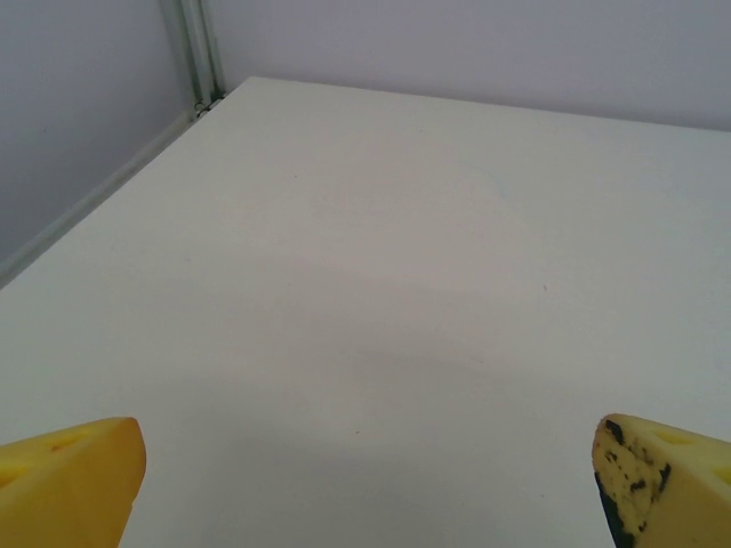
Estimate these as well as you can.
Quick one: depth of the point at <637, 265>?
The point at <637, 265> sits about 0.261 meters away.
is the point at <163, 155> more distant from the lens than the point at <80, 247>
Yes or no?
yes
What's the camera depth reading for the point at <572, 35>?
Roughly 0.367 meters from the viewpoint.
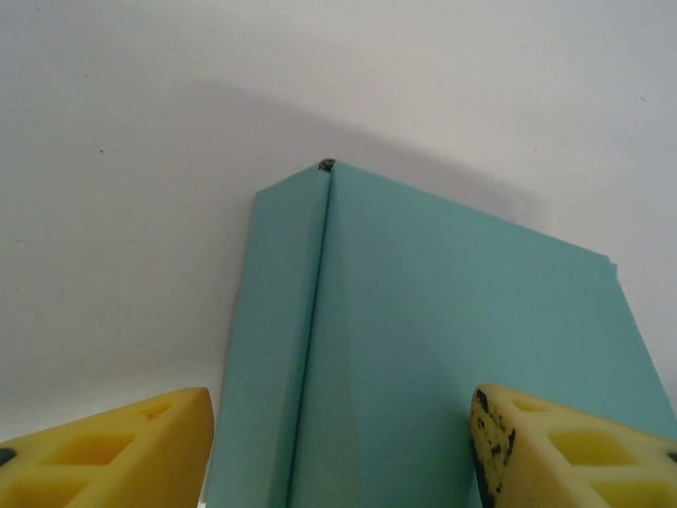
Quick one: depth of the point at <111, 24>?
The point at <111, 24> sits about 0.118 meters away.
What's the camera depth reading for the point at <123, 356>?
Roughly 0.118 meters from the viewpoint.
